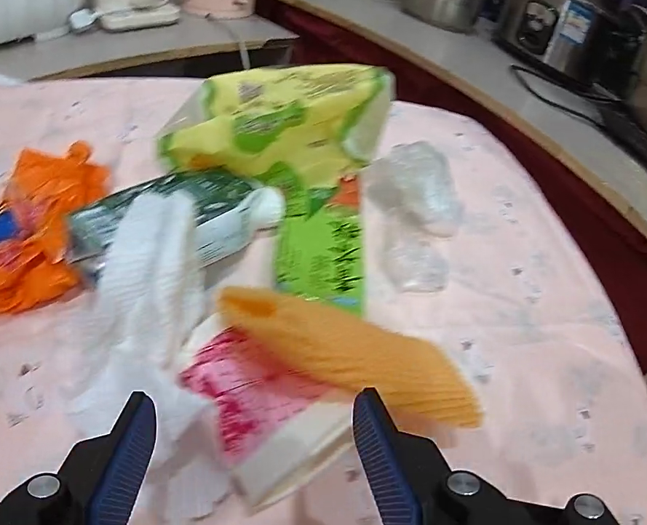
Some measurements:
Pixel <41, 199> lies at roughly 0.269 m from the camera.
The green flat box seen at <320, 253> is at a depth of 0.274 m.
Given the orange wrapper seen at <25, 246> and the pink-printed paper cup seen at <273, 420>, the farther one from the lens is the orange wrapper.
